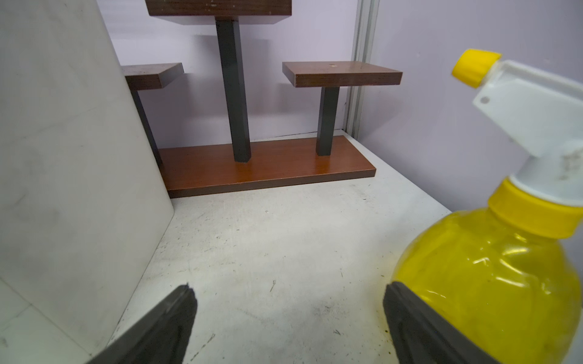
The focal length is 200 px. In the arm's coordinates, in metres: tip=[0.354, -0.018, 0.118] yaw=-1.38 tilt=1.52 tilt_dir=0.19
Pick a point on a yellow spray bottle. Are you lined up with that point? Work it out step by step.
Yellow spray bottle: pixel (489, 284)
Going straight down, the gripper lands: below the picture
Gap right in the picture ≈ 0.107 m
Gap up in the picture ≈ 0.012 m
Picture right, in the arm's axes = (cos(yaw), sin(yaw)) = (cos(-1.38), sin(-1.38)) = (0.190, -0.982)
Picture up, in the arm's axes = (-sin(yaw), cos(yaw)) = (0.982, 0.190)
Move = gap right × picture right + gap up × picture up = 0.107 × (0.190, -0.982) + 0.012 × (0.982, 0.190) = (0.032, -0.103) m
Target = tip + move = (0.354, -0.018) + (0.032, -0.103) = (0.386, -0.121) m
Distance to move = √(0.032² + (-0.103)²) = 0.108 m
Lined up (within 0.02 m)? 0.108 ≥ 0.02, so no
